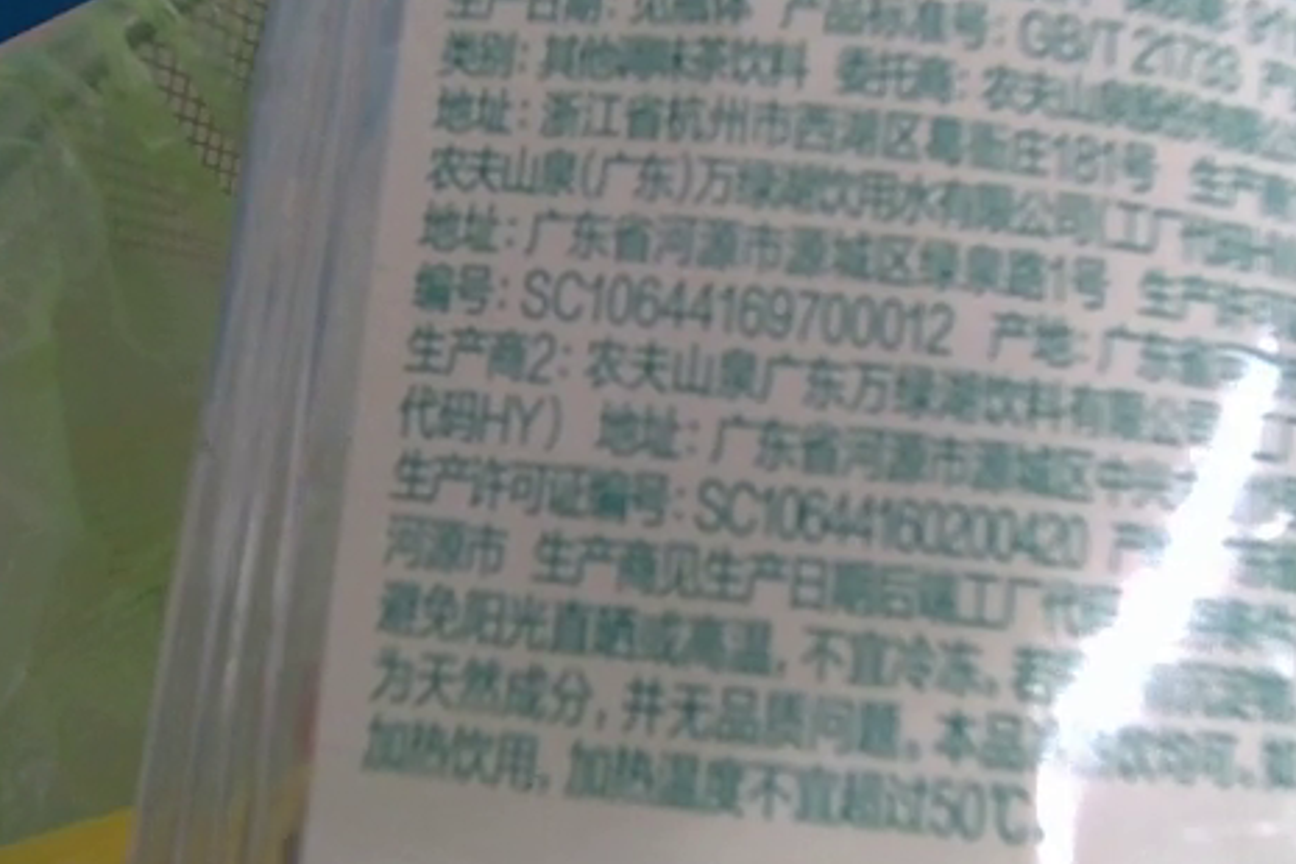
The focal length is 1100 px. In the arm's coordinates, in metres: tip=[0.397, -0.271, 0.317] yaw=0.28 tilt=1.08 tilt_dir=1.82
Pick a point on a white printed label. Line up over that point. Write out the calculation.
White printed label: at (845, 436)
Going straight down, the gripper lands at: (697, 810)
Error right in the picture ~ 0.005 m
Error up in the picture ~ 0.003 m
Picture right, in the arm's axes = (cos(yaw), sin(yaw)) = (cos(0.28), sin(0.28)) = (0.961, 0.276)
Picture up, in the arm's axes = (-sin(yaw), cos(yaw)) = (-0.276, 0.961)
Move = error right * picture right + error up * picture up = 0.005 * (0.961, 0.276) + 0.003 * (-0.276, 0.961) = (0.004, 0.004) m
Target = tip + move = (0.397, -0.271) + (0.004, 0.004) = (0.401, -0.267) m
Distance to move = sqrt(0.004**2 + 0.004**2) = 0.006 m
Lined up before the move (within 0.02 m)? 0.006 < 0.02, so yes
